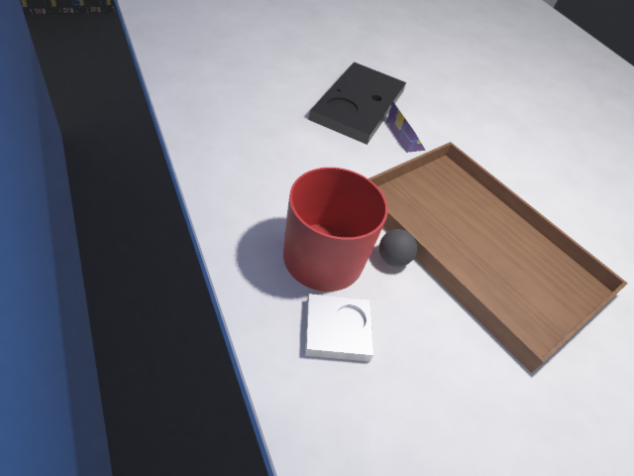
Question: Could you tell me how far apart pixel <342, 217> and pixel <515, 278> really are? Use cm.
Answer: 21.7 centimetres.

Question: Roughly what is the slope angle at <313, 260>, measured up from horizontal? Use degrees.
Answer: 88°.

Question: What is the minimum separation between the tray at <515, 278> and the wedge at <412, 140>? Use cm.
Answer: 2.1 centimetres.

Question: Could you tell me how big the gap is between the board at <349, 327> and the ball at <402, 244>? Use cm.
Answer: 5.5 centimetres.

